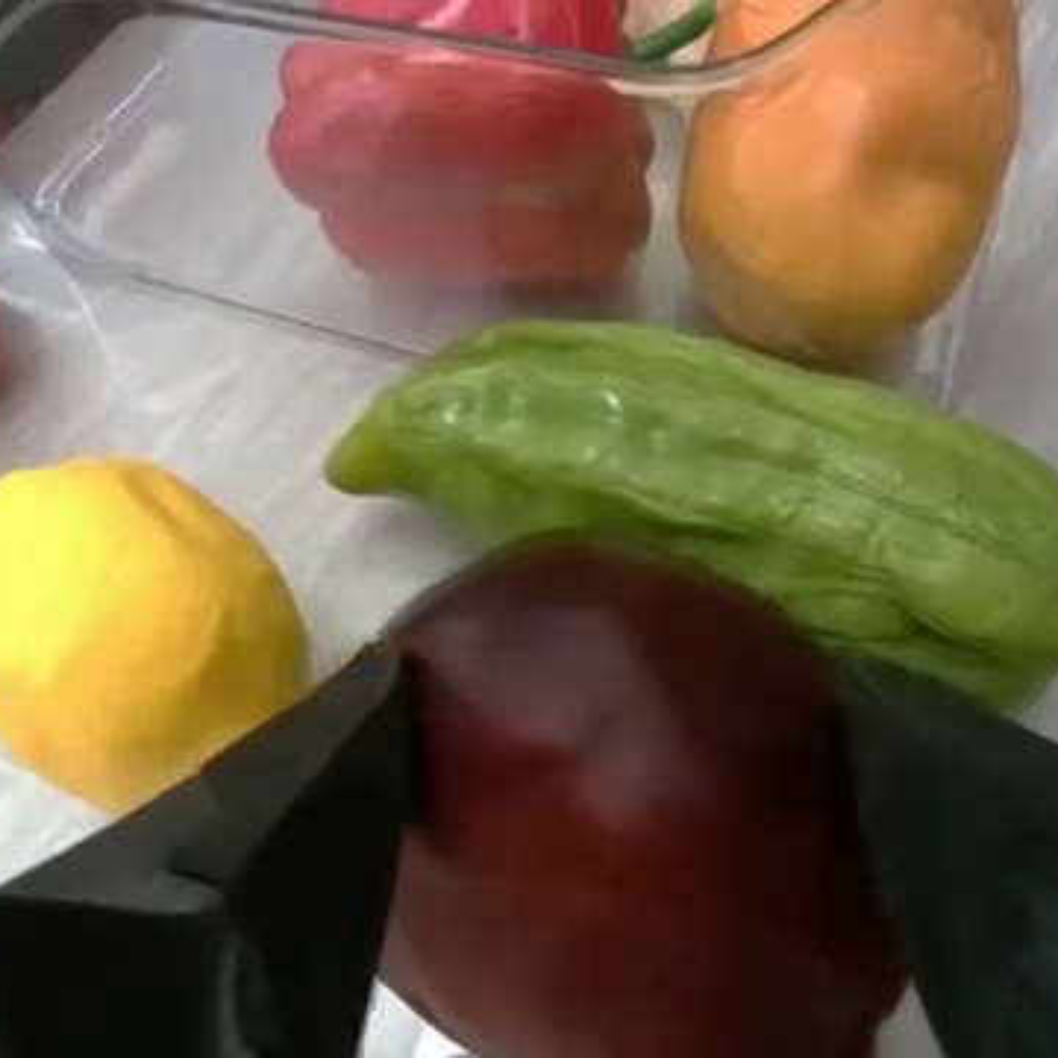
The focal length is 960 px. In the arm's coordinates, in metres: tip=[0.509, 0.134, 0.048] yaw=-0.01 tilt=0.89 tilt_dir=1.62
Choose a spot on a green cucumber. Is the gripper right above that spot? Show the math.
Green cucumber: pixel (745, 495)
Where the gripper would land: (626, 704)
Error right in the picture ≈ 0.017 m
Error up in the picture ≈ 0.029 m
Picture right, in the arm's axes = (cos(yaw), sin(yaw)) = (cos(-0.01), sin(-0.01)) = (1.000, -0.010)
Picture up, in the arm's axes = (-sin(yaw), cos(yaw)) = (0.010, 1.000)
Move = error right × picture right + error up × picture up = 0.017 × (1.000, -0.010) + 0.029 × (0.010, 1.000) = (0.017, 0.029) m
Goal = tip + move = (0.509, 0.134) + (0.017, 0.029) = (0.526, 0.163) m
Length of the move = √(0.017² + 0.029²) = 0.034 m
Lined up (within 0.02 m)? 0.034 ≥ 0.02, so no
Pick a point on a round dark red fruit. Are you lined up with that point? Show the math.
Round dark red fruit: pixel (624, 771)
Where the gripper would land: (626, 704)
Error right in the picture ≈ -0.001 m
Error up in the picture ≈ -0.012 m
Picture right, in the arm's axes = (cos(yaw), sin(yaw)) = (cos(-0.01), sin(-0.01)) = (1.000, -0.010)
Picture up, in the arm's axes = (-sin(yaw), cos(yaw)) = (0.010, 1.000)
Move = error right × picture right + error up × picture up = -0.001 × (1.000, -0.010) + (-0.012) × (0.010, 1.000) = (-0.001, -0.012) m
Goal = tip + move = (0.509, 0.134) + (-0.001, -0.012) = (0.508, 0.122) m
Length of the move = √((-0.001)² + (-0.012)²) = 0.012 m
Lined up (within 0.02 m)? 0.012 < 0.02, so yes
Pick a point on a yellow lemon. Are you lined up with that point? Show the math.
Yellow lemon: pixel (119, 621)
Where the gripper would land: (626, 704)
Error right in the picture ≈ -0.066 m
Error up in the picture ≈ 0.015 m
Picture right, in the arm's axes = (cos(yaw), sin(yaw)) = (cos(-0.01), sin(-0.01)) = (1.000, -0.010)
Picture up, in the arm's axes = (-sin(yaw), cos(yaw)) = (0.010, 1.000)
Move = error right × picture right + error up × picture up = -0.066 × (1.000, -0.010) + 0.015 × (0.010, 1.000) = (-0.066, 0.016) m
Goal = tip + move = (0.509, 0.134) + (-0.066, 0.016) = (0.443, 0.150) m
Length of the move = √((-0.066)² + 0.016²) = 0.068 m
Lined up (within 0.02 m)? 0.068 ≥ 0.02, so no
